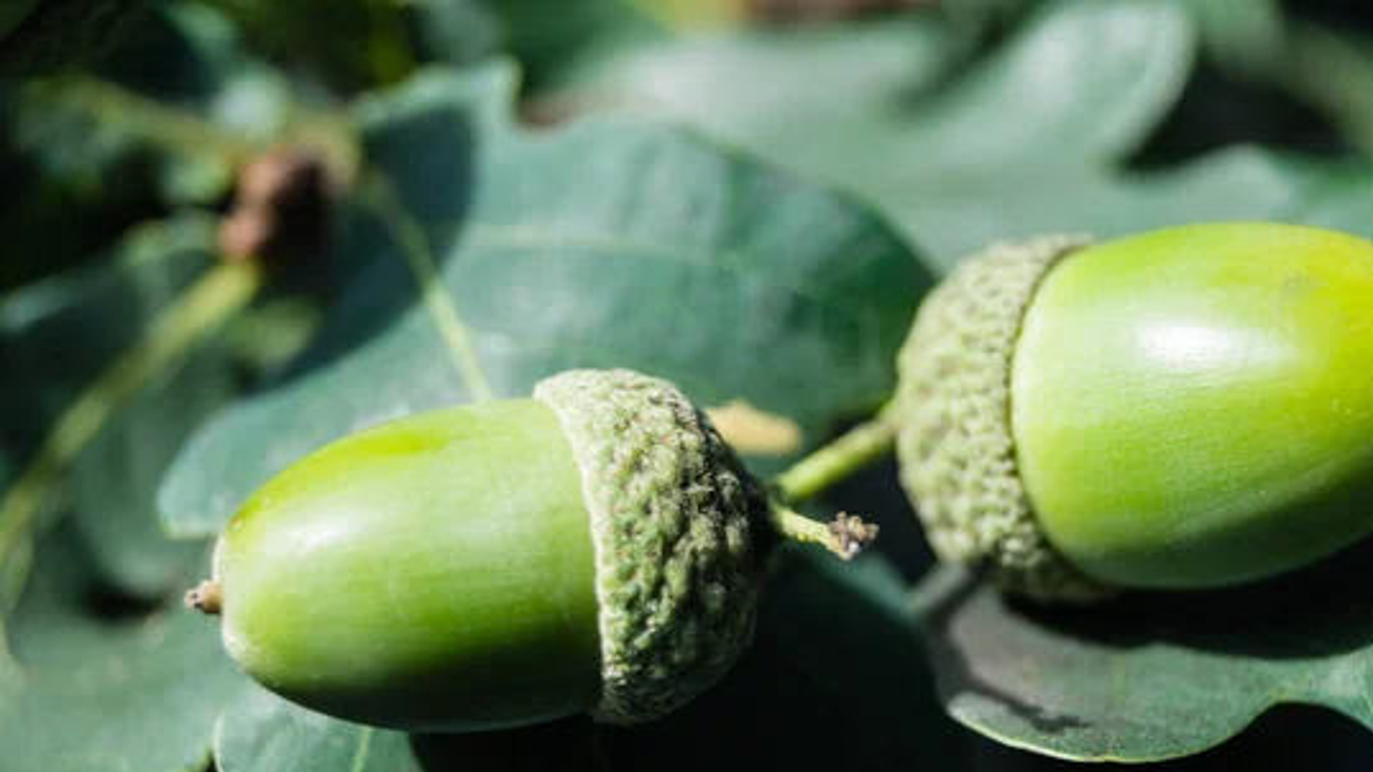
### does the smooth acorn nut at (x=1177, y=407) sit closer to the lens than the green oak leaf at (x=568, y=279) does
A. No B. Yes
B

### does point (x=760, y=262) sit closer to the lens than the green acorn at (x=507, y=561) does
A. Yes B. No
B

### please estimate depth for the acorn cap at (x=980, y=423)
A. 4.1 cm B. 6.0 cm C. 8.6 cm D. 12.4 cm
D

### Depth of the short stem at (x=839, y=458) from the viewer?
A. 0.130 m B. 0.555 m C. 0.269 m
A

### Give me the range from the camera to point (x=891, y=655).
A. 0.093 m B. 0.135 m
B

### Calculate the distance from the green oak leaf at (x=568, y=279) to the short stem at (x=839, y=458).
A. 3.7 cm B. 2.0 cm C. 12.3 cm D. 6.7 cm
B

